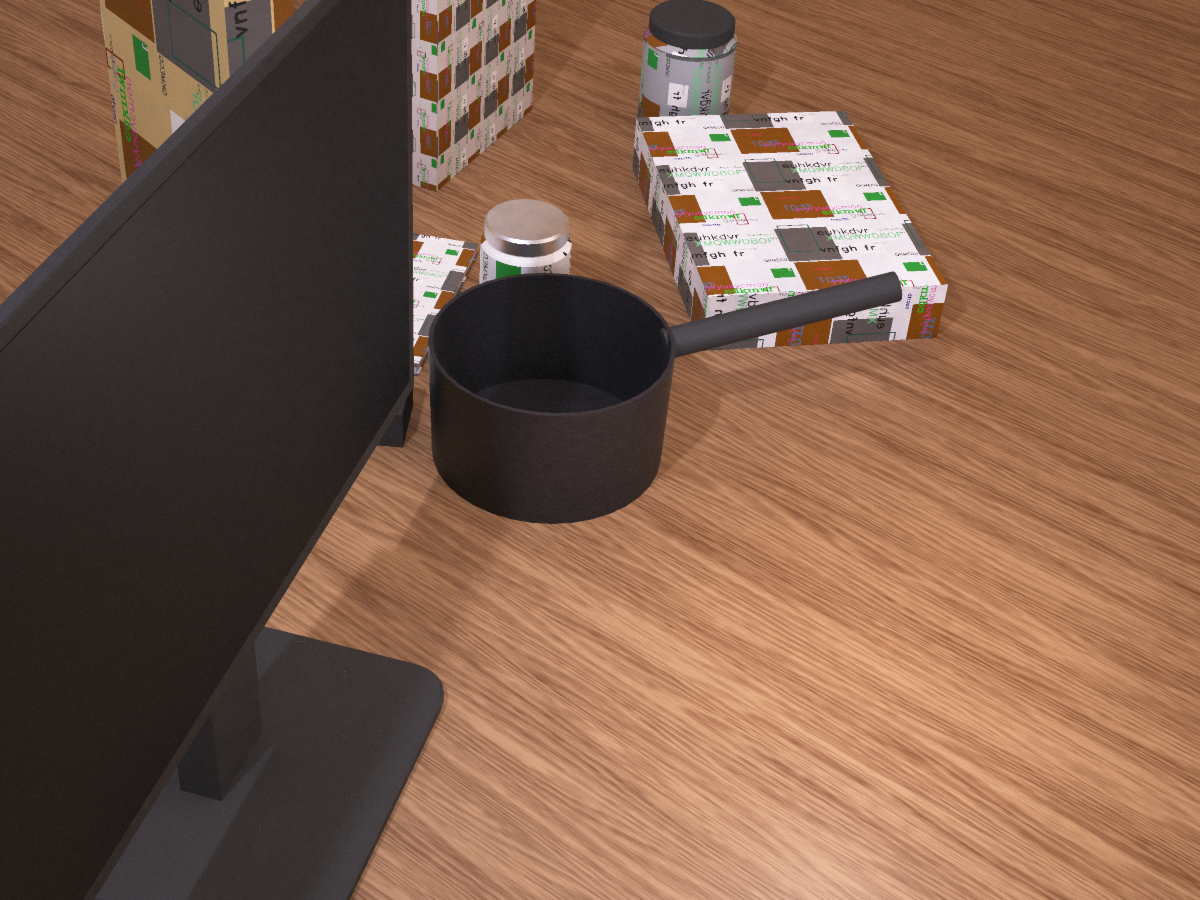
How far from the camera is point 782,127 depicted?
156.3cm

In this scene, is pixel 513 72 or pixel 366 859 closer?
pixel 366 859

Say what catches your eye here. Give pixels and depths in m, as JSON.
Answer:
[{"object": "jar", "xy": [687, 60], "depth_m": 1.578}]

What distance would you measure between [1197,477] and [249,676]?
709 mm

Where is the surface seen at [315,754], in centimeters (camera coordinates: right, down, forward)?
(-16.4, 17.6, 102.0)

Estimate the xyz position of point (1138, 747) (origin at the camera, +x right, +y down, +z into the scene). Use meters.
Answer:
(0.329, 0.182, 1.077)

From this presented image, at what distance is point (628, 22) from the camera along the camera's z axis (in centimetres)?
183.3

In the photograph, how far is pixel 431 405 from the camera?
1.221m

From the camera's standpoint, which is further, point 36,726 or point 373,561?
point 373,561

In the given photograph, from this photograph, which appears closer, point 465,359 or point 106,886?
point 106,886

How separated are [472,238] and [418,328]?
0.508 feet

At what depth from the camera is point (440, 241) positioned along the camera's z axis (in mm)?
1460

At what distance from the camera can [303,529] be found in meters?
0.995

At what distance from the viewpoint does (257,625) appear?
0.957 m

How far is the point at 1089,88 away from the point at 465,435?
2.970 feet

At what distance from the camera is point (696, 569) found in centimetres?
117.9

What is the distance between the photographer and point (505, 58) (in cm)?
158.1

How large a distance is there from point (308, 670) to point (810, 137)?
0.727 metres
